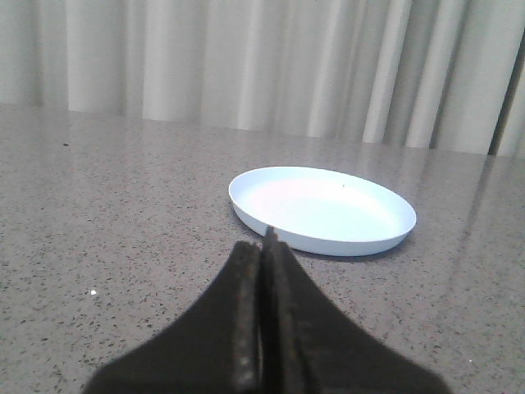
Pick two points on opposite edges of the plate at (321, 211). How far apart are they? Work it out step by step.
Actual size: about 17.3 cm
Opposite edges: (230, 196), (412, 227)
Size in pixels = sqrt((412 - 230)^2 + (227 - 196)^2) = 185 px
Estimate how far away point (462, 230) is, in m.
0.413
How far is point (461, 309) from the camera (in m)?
0.283
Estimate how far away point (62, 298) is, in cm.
24.9
